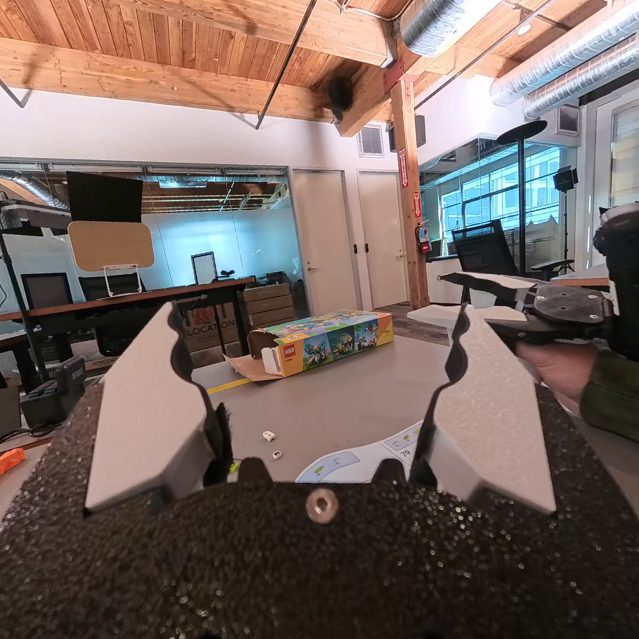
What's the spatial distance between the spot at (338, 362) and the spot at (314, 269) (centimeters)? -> 399.1 cm.
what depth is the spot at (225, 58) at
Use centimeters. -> 315.7 cm.
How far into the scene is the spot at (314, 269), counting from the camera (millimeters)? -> 4390 mm.
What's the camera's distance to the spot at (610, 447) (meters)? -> 0.215 m.
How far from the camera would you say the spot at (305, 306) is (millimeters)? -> 4428 mm.
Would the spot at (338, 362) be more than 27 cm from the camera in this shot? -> Yep.
